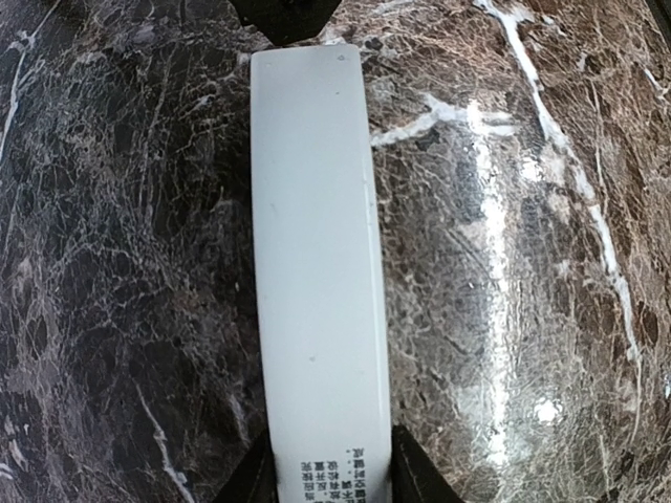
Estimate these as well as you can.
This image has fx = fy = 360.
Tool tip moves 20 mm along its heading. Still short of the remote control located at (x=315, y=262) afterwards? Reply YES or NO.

NO

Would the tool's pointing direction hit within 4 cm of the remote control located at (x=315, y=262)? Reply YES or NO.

NO

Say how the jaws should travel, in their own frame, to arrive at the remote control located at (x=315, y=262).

left by 5 mm, up by 53 mm and forward by 8 mm

